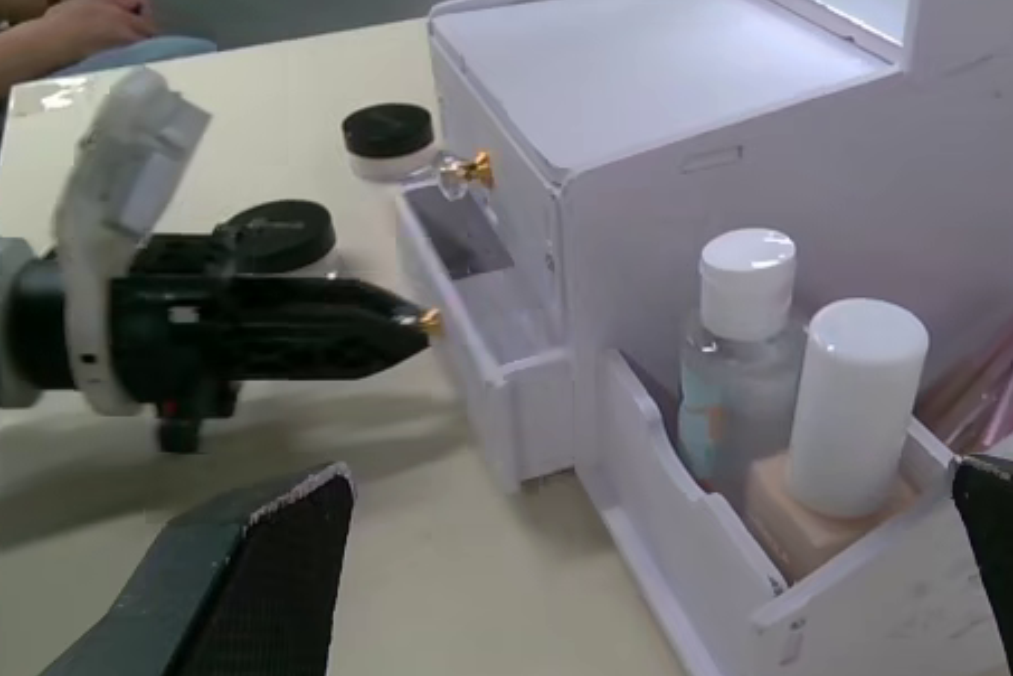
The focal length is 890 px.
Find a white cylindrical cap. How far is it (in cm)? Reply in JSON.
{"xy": [866, 354], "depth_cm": 17.3}
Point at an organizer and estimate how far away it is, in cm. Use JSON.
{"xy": [656, 108], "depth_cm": 26.4}
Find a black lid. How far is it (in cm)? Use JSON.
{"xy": [392, 130], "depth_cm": 50.3}
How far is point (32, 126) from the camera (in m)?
0.588
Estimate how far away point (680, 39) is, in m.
0.311
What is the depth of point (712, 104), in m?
0.263
